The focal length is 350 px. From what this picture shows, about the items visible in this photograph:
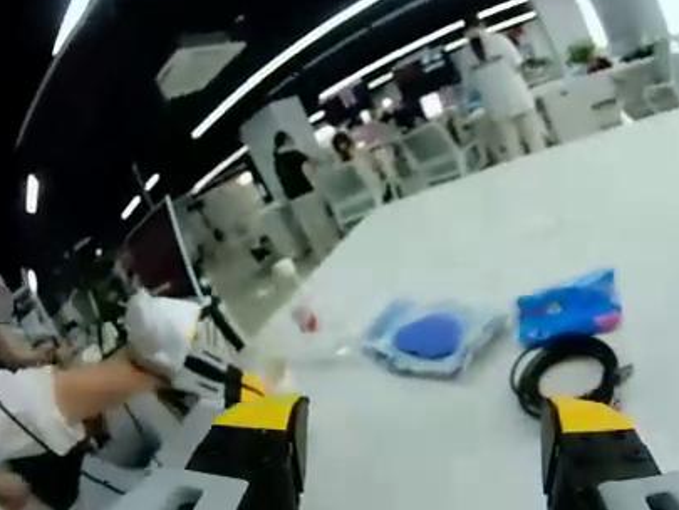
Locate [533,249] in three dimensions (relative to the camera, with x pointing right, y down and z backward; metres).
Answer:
(0.323, -0.007, -0.530)

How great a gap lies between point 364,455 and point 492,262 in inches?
15.22

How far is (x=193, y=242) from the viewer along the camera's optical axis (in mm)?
5227

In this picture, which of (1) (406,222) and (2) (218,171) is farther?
(2) (218,171)

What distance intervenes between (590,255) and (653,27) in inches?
197.51

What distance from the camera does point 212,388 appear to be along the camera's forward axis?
0.361m

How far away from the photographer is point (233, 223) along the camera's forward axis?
209.41 inches

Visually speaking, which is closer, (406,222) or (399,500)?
(399,500)

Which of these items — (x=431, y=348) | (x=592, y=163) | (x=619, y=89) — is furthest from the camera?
(x=619, y=89)

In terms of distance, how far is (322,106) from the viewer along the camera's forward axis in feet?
12.419

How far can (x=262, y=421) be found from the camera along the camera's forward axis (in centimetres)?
9.4

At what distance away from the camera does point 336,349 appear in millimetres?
571

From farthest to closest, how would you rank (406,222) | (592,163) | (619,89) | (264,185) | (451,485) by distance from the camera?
(264,185) → (619,89) → (406,222) → (592,163) → (451,485)

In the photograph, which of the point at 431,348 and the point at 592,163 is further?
the point at 592,163

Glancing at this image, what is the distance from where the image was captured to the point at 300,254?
4.446 metres

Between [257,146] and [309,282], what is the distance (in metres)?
4.917

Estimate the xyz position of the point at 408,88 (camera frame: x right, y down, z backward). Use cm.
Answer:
(64.0, -168.6, -325.2)

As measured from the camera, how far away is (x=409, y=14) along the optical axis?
4714 mm

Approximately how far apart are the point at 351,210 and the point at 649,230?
2.937m

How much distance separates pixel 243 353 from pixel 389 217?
2.152ft

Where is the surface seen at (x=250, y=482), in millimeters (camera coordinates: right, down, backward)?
(-23, 50, -66)

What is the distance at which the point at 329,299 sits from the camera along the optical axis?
0.812 metres

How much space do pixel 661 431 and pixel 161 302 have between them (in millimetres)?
460
